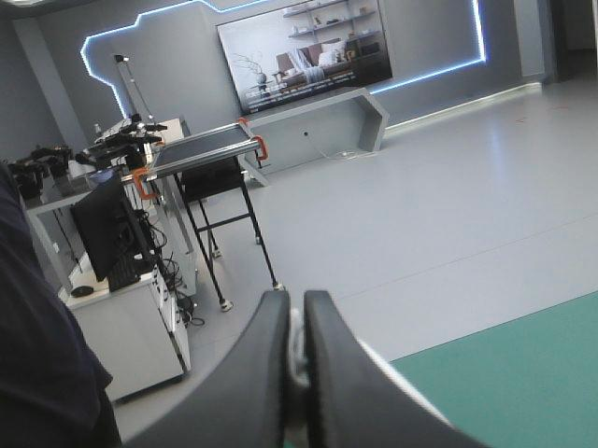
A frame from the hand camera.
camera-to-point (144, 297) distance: 2.14 meters
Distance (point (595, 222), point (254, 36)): 2.92 meters
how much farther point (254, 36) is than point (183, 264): 1.19 meters
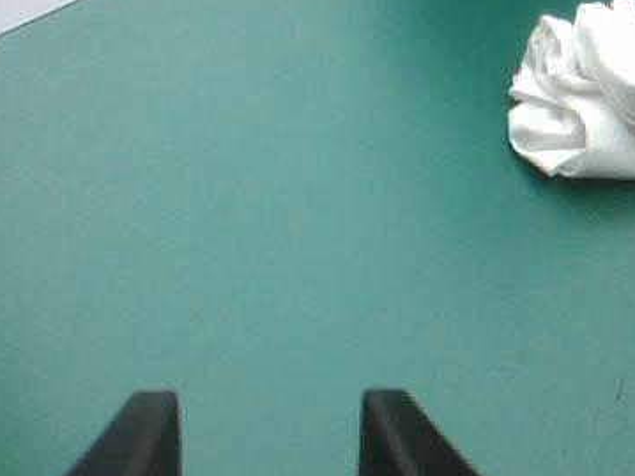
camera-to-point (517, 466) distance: 0.52 meters
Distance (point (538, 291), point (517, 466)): 0.12 meters
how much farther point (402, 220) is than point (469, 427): 0.09 meters
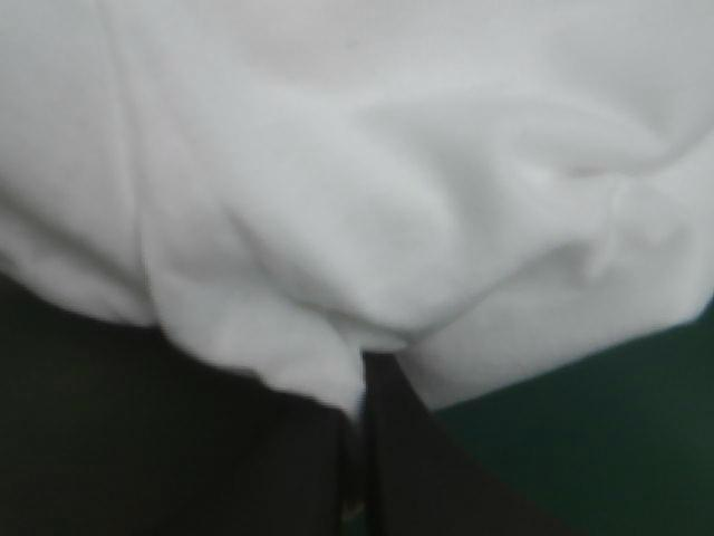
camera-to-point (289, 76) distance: 0.10 meters
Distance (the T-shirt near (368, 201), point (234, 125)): 0.03 meters
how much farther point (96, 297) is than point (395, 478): 0.03 meters
